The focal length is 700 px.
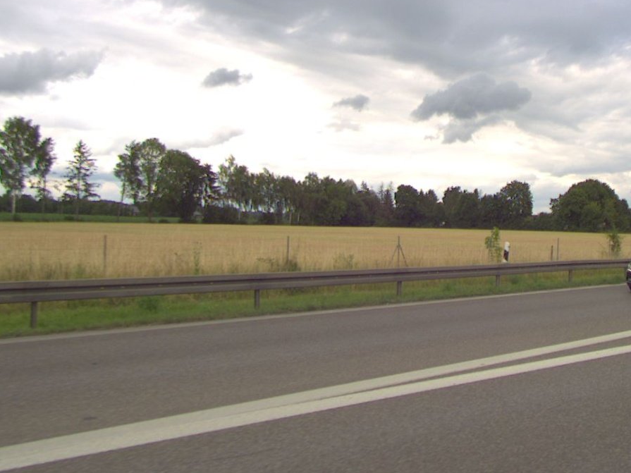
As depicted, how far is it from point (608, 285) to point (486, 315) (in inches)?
337

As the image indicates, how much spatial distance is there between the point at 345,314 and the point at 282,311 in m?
1.22

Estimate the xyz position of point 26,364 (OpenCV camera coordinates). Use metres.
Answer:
(-3.15, 1.36, 8.06)

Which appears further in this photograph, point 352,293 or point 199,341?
point 352,293

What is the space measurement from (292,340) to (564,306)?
7.00 metres

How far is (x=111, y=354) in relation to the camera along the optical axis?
8698 mm

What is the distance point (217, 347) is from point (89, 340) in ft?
6.31

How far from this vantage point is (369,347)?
29.9ft

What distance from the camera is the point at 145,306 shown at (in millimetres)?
13477

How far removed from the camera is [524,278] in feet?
68.6

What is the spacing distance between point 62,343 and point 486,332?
233 inches

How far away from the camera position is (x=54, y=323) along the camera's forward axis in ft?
35.7

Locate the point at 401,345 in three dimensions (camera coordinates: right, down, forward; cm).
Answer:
(115, 138, 920)

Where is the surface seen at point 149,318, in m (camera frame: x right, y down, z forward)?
(-2.66, 1.29, 11.72)

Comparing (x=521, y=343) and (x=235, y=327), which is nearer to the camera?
(x=521, y=343)

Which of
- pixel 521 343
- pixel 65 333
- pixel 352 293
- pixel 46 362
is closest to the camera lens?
pixel 46 362

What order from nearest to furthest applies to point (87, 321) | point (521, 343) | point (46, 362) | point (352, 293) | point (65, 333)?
point (46, 362) → point (521, 343) → point (65, 333) → point (87, 321) → point (352, 293)

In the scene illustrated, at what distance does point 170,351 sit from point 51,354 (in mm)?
1366

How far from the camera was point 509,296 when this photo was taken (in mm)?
16323

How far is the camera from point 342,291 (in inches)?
681

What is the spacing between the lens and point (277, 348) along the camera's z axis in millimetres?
9007

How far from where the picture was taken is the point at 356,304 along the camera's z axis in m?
14.5

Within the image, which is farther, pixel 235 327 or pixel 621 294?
pixel 621 294
